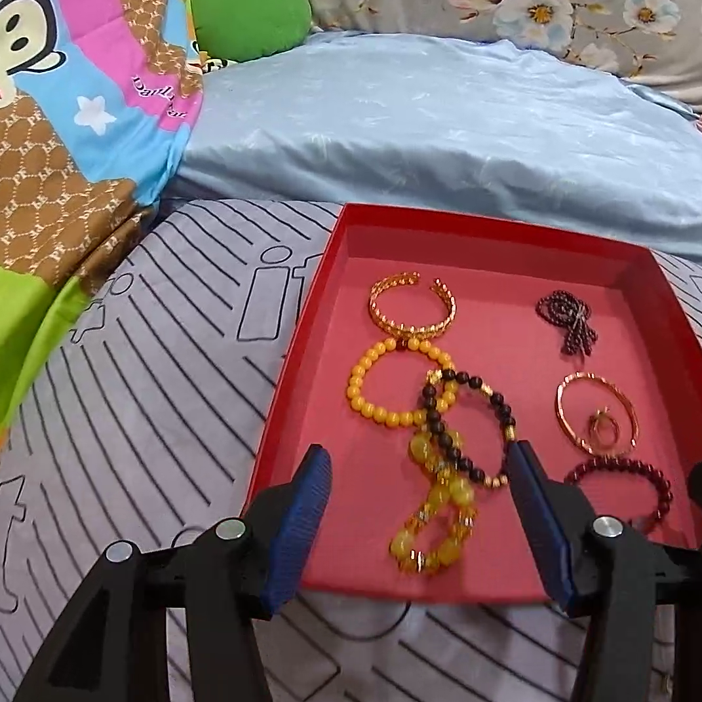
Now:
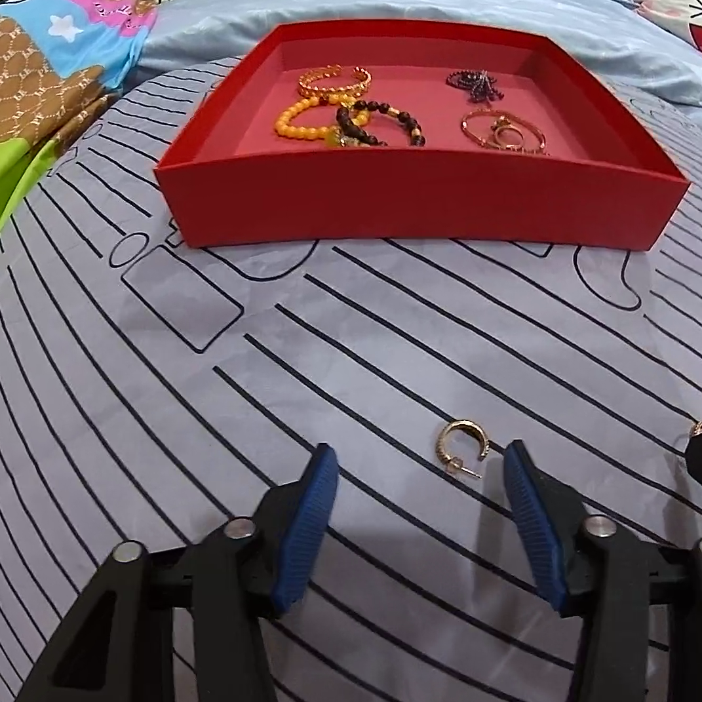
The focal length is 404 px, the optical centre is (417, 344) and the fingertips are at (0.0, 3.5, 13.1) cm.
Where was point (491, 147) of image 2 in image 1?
[585, 453]
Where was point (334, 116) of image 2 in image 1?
[418, 391]
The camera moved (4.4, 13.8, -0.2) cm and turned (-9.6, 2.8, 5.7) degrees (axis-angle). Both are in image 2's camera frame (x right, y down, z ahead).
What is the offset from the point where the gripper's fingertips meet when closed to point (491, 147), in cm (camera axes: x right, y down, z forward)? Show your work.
Match in image 1: (585, 453)
Lens distortion: too large to triangulate
Depth by eye ≈ 22.9 cm
Right of the camera ≈ 4.6 cm
Down from the camera ≈ -12.3 cm
From the fingertips = (right, down, depth) - fingertips = (4.6, -12.3, 22.9) - (0.0, 3.5, 13.1) = (4.6, -15.8, 9.8) cm
Would the fingertips close on that exact spot? no
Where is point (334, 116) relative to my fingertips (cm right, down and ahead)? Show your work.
Match in image 1: (418, 391)
Lens distortion: too large to triangulate
Depth by eye ≈ 24.2 cm
Right of the camera ≈ -5.7 cm
Down from the camera ≈ -15.7 cm
From the fingertips = (right, down, depth) - fingertips = (-5.7, -15.7, 24.2) - (0.0, 3.5, 13.1) = (-5.7, -19.2, 11.1) cm
Would the fingertips close on that exact spot? no
